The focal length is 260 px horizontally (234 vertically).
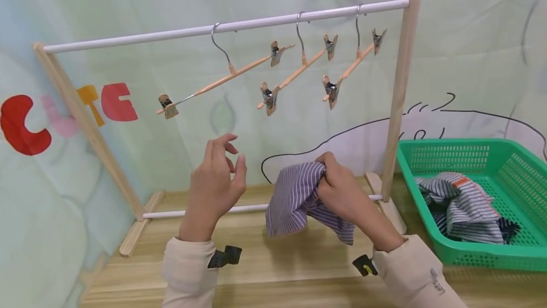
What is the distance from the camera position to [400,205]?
618mm

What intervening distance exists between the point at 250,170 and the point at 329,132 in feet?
0.782

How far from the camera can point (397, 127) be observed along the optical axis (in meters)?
0.498

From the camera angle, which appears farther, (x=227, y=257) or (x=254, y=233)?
(x=254, y=233)

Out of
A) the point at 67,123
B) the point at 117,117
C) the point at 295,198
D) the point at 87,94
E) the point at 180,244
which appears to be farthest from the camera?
the point at 117,117

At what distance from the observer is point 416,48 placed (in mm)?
544

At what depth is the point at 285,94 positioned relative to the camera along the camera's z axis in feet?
1.950

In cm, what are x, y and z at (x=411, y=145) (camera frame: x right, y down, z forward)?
(34.5, -2.5, 66.1)

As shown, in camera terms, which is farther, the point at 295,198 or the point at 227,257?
the point at 295,198

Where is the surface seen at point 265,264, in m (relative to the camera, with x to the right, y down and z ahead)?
(-0.015, 0.239, 0.517)

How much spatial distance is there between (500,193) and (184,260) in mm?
682

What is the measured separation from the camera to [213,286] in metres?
0.351

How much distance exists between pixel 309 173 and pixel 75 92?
445 millimetres

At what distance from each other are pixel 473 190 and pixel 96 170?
701 millimetres

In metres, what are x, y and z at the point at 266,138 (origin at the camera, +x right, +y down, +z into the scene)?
(-0.018, -0.043, 0.657)

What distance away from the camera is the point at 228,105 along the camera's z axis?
0.600 metres

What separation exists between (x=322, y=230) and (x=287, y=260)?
0.341 feet

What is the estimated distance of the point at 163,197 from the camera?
72.1 centimetres

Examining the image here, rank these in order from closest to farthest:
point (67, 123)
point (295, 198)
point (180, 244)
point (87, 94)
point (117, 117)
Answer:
point (180, 244), point (295, 198), point (67, 123), point (87, 94), point (117, 117)

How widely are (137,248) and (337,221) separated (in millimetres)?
434

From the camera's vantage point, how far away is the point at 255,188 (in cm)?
73.9

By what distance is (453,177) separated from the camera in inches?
18.73

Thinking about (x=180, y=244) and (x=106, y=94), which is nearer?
(x=180, y=244)
